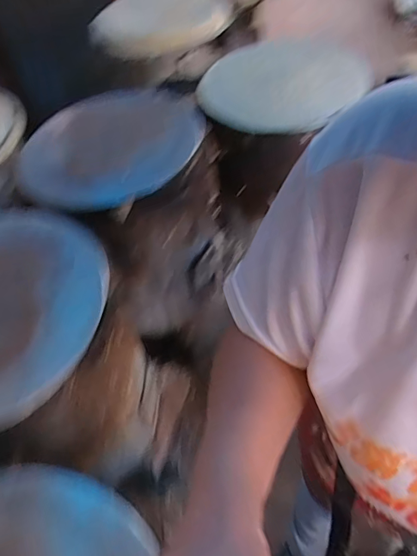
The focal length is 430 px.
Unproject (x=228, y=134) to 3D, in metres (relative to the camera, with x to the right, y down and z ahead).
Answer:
(0.044, -0.316, 0.936)

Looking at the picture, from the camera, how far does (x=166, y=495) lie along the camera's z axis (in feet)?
3.959

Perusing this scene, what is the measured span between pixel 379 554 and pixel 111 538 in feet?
3.272

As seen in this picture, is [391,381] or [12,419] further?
[12,419]

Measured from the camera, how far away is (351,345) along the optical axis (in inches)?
10.10

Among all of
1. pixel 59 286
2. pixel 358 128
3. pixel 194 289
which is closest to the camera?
pixel 358 128

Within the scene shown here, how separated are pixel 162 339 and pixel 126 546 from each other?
775 millimetres

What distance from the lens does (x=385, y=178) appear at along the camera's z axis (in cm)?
20.1

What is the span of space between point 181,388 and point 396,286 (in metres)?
0.955

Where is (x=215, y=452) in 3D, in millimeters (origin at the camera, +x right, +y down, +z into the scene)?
(4, 108, 264)

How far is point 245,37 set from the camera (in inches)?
90.61

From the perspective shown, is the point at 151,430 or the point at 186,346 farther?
the point at 186,346

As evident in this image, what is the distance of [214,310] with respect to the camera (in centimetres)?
128.5

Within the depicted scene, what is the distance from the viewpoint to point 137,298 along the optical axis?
0.962m

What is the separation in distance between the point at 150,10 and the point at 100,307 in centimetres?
113.0

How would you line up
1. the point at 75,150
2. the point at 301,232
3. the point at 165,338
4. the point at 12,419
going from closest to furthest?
the point at 301,232
the point at 12,419
the point at 75,150
the point at 165,338

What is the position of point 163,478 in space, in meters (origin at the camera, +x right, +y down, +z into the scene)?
(-0.129, 0.575, 1.223)

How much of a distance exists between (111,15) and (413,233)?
4.543 feet

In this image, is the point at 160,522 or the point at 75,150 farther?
the point at 160,522

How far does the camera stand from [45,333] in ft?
1.970

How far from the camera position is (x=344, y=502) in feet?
1.784

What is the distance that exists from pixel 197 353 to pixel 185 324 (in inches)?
5.50

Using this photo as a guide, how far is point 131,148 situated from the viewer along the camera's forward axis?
867 mm
